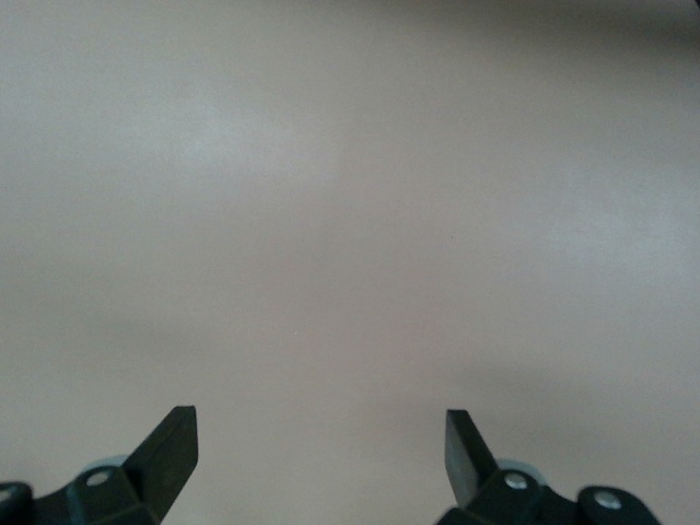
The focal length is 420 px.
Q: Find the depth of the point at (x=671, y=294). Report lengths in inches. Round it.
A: Maybe 21 in.
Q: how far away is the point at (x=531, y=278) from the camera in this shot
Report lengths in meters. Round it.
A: It's 0.54 m away.
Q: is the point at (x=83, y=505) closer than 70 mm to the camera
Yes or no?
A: No.
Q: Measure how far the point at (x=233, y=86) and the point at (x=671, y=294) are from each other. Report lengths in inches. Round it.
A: Straight line: 24 in.
